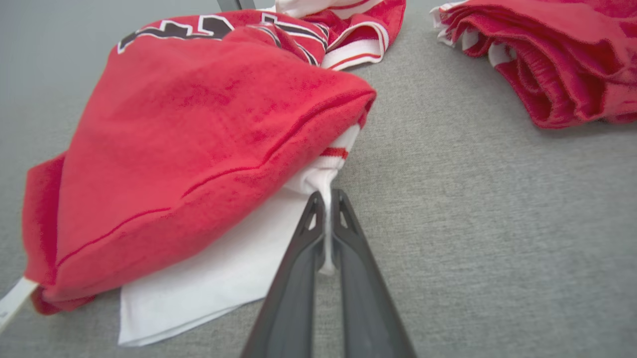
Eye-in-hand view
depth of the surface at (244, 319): 11 centimetres
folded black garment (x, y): can't see any folded black garment
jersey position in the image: (199, 125)
